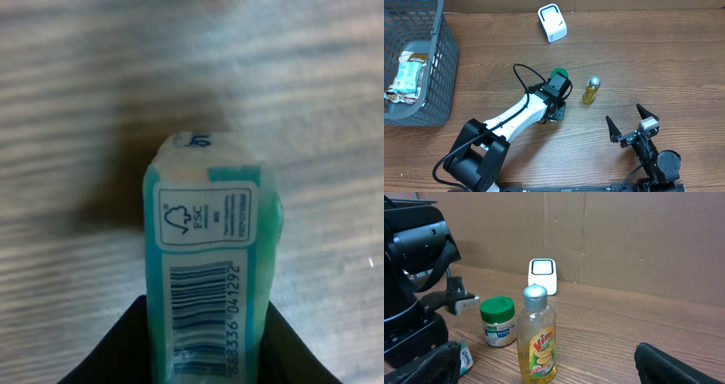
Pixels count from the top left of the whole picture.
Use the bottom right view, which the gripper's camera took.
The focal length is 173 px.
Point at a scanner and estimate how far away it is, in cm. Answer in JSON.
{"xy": [542, 274], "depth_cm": 55.1}
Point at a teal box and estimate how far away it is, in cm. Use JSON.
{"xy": [464, 357], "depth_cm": 28.7}
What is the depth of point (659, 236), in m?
0.497
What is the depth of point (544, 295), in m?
0.219
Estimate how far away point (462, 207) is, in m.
0.750
